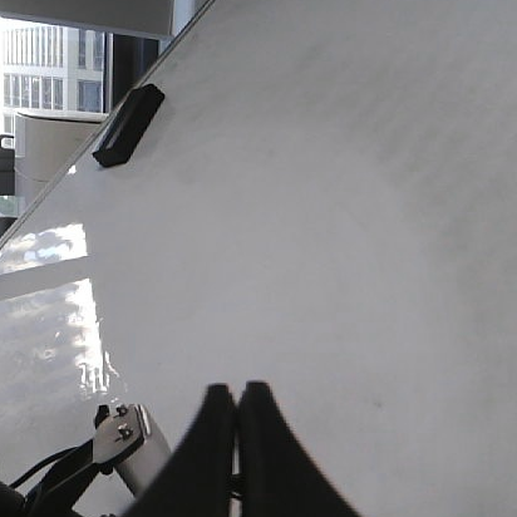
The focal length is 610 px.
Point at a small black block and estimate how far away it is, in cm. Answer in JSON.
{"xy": [129, 124], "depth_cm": 76.4}
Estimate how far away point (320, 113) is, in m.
0.563
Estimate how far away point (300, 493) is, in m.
0.074
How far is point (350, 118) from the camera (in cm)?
53.1
